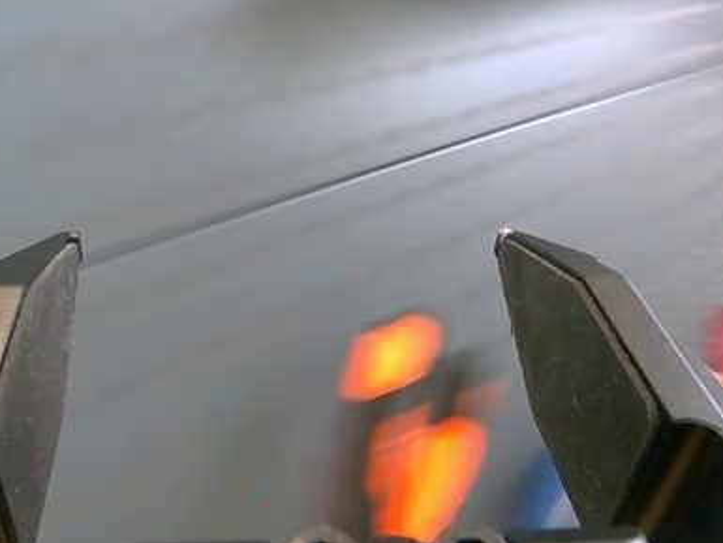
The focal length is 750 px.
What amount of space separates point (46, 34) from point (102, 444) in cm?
12.0

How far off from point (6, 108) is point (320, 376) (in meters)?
0.132

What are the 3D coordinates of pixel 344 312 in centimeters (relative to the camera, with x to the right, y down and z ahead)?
(-0.7, 1.4, 26.2)

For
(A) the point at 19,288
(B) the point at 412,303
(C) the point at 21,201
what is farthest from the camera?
(B) the point at 412,303

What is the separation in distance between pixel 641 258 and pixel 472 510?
0.469 feet

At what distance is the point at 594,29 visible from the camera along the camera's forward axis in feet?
1.128

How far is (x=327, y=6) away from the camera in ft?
0.848

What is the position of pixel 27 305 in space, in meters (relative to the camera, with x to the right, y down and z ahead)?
(-0.044, 0.005, 0.094)

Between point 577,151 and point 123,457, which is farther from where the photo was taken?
point 577,151

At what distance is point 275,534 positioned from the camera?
24.3cm

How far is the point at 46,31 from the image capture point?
0.658ft

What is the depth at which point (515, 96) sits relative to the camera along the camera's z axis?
31.2cm

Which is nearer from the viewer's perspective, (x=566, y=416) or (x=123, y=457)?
(x=566, y=416)

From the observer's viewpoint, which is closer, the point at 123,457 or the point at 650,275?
the point at 123,457

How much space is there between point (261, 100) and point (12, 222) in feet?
0.296

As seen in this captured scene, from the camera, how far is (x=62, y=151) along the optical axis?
20.4 centimetres

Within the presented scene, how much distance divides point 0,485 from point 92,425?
13.6cm

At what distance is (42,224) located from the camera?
0.201 m

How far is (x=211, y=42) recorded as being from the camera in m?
0.231

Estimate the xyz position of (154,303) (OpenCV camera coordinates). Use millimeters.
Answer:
(-63, 10, 221)

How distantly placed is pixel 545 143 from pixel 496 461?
0.131 meters

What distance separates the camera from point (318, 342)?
256 millimetres

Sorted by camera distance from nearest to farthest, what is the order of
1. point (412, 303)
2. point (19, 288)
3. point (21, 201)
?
point (19, 288) < point (21, 201) < point (412, 303)
